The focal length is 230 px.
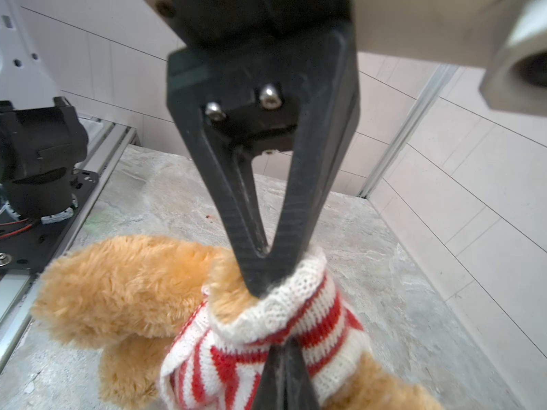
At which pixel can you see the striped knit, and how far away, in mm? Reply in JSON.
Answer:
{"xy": [282, 330], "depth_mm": 75}

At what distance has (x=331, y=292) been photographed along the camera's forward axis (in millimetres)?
84

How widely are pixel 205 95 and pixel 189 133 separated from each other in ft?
0.04

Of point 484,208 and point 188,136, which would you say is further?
point 484,208

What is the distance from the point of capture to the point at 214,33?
0.255ft

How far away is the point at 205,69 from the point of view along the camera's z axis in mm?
80

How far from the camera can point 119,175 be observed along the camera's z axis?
17.81 inches

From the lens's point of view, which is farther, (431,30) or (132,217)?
(132,217)

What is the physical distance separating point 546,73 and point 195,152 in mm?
110

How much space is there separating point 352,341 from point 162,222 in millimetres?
384

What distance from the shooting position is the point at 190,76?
0.08 meters

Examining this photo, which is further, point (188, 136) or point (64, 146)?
point (64, 146)

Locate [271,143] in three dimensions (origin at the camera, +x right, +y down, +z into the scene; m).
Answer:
(-0.001, -0.025, 0.105)

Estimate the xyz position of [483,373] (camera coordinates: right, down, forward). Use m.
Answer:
(0.389, 0.289, 0.394)

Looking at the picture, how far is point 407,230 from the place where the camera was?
664 millimetres

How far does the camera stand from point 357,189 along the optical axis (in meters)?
0.84

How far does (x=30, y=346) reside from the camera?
226mm

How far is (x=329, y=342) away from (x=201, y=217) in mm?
393
